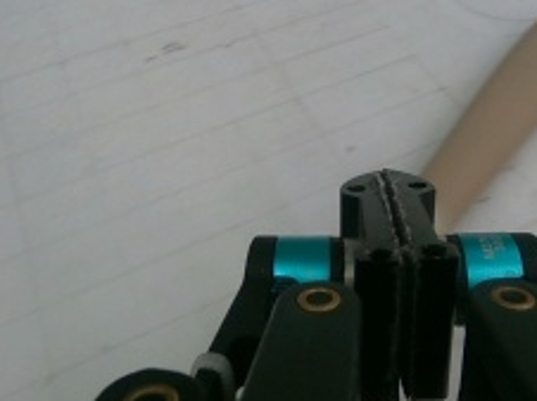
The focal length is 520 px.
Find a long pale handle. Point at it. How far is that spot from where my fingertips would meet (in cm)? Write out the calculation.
Where the fingertips would meet: at (370, 228), depth ≈ 11.2 cm
Long pale handle: at (531, 79), depth ≈ 17.8 cm
Forward = object depth - fingertip depth = 17.8 - 11.2 = 6.6 cm
Right of the fingertips ≈ 6.1 cm
Down from the fingertips ≈ -4.8 cm
Straight-line distance = √(forward² + right² + down²) = √(6.6² + 6.1² + (-4.8)²) = 10.2 cm
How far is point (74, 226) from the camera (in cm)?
15.2
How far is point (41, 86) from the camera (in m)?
0.186
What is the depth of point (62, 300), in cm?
13.9
